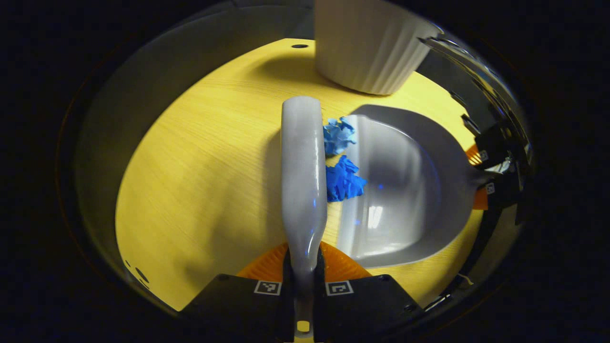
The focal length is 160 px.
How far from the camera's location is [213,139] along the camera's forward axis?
0.18 meters

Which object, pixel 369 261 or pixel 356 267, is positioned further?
pixel 369 261

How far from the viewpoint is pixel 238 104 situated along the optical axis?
7.81 inches

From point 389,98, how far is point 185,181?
35.8 cm

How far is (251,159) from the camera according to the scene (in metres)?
0.17

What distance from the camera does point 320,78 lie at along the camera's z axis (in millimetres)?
219

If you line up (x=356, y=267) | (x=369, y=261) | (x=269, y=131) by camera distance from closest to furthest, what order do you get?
(x=356, y=267) → (x=369, y=261) → (x=269, y=131)

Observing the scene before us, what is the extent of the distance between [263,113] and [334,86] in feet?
0.43

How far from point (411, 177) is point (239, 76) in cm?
35.0

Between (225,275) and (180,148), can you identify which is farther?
(180,148)

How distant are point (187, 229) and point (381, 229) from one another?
9.42 inches

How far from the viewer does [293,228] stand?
4.23 inches

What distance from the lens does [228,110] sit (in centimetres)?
19.5

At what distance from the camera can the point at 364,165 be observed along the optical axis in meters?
0.17

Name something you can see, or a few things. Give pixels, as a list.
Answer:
- broom (303, 166)

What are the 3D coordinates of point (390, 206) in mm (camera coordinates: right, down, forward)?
(102, 43, 158)

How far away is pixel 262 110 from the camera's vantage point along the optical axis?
0.19 m

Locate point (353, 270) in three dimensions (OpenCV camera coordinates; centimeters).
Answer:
(3.8, 8.5, 9.2)
